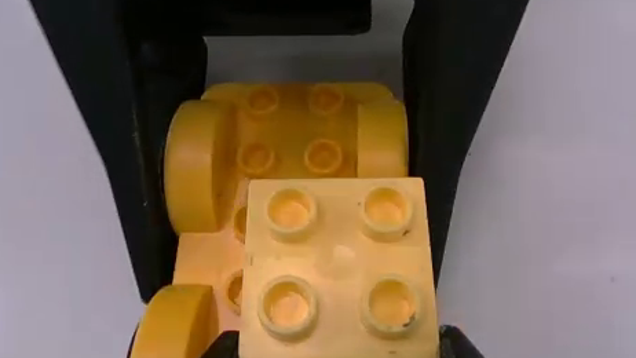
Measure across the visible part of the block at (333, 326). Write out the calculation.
True span: about 3.2 cm
Endpoints: (241, 328), (436, 325)
Span in the image = sqrt((436 - 241)^2 + (328 - 325)^2) = 195 px
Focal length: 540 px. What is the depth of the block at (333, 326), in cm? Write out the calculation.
Depth = focal length * true span / span in the image = 540 * 3.2 / 195 = 8.9 cm
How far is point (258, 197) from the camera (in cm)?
9.8
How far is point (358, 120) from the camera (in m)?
0.119
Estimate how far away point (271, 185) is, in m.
0.098
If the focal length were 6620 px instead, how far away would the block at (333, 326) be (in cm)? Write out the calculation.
Depth = focal length * true span / span in the image = 6620 * 3.2 / 195 = 108.6 cm
